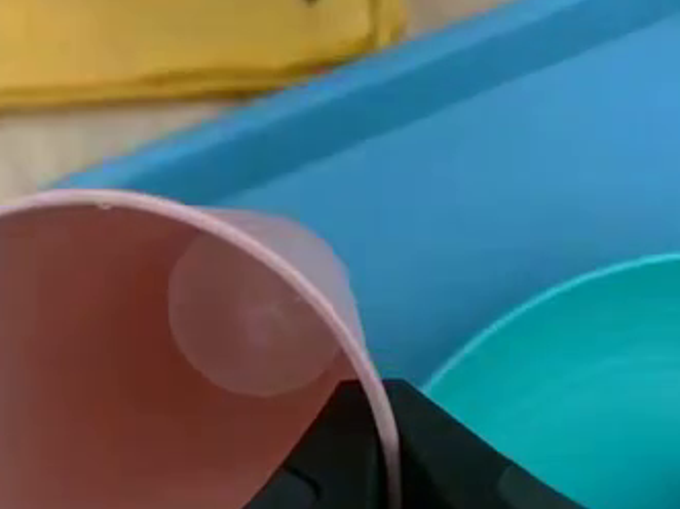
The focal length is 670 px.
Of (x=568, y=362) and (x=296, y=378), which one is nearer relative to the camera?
(x=296, y=378)

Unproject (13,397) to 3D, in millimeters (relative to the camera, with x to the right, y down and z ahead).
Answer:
(-59, 26, 115)

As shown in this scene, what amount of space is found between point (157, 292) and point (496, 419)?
11.6cm

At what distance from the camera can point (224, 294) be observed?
0.160m

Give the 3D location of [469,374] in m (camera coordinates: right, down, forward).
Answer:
(0.038, 0.036, 0.199)

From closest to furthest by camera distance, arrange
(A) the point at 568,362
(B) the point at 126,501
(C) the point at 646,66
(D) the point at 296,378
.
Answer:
(B) the point at 126,501, (D) the point at 296,378, (A) the point at 568,362, (C) the point at 646,66

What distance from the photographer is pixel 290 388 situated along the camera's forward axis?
165 mm

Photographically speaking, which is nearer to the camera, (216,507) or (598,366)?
(216,507)

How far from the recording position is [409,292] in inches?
9.06

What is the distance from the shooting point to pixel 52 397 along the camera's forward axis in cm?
12.4

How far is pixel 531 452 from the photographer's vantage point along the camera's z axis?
0.213 meters

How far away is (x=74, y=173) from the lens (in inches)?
8.33

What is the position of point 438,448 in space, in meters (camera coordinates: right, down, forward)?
(0.012, 0.023, 0.079)

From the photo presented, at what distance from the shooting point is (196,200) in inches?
9.05

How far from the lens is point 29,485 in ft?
0.370

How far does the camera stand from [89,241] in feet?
0.391

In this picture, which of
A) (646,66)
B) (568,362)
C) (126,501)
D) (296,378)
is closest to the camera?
(126,501)

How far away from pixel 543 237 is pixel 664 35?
0.297 feet

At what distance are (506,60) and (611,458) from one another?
0.140 meters

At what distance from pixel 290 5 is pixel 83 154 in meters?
0.089

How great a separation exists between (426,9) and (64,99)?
133 mm

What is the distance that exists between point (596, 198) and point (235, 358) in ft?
0.484
